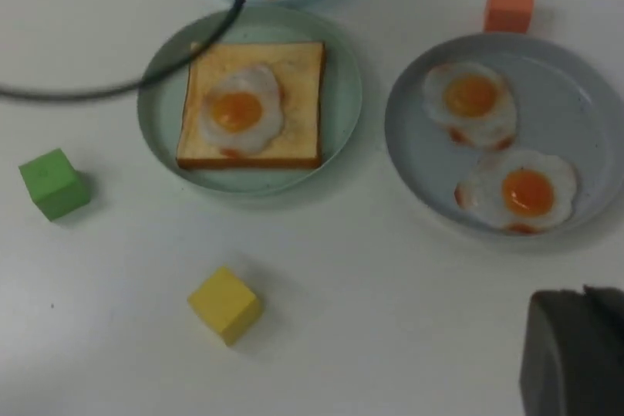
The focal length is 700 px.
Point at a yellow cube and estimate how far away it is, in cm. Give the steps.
Position in the image: (224, 301)
Opposite edges: (204, 282), (249, 327)
Span in pixels = √((249 - 204)² + (327 - 282)²) = 64 px
Real span ≈ 4.5 cm
Distance from the camera = focal length × real span / span in pixels = 700 × 4.5 / 64 = 49.2 cm
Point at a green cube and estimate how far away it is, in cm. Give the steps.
Position in the image: (52, 179)
Opposite edges: (41, 156), (69, 212)
Span in pixels = √((69 - 41)² + (212 - 156)²) = 63 px
Real span ≈ 4.8 cm
Distance from the camera = focal length × real span / span in pixels = 700 × 4.8 / 63 = 53.3 cm
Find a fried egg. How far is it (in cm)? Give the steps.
Position in the image: (467, 98)
Opposite edges: (423, 106), (514, 106)
Span in pixels = 514 - 423 = 91 px
Real span ≈ 7.3 cm
Distance from the camera = focal length × real span / span in pixels = 700 × 7.3 / 91 = 56.2 cm
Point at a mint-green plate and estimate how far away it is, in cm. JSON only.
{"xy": [268, 23], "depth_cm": 62.1}
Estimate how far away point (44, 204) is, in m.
0.530
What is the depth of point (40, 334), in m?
0.508
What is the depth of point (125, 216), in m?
0.549
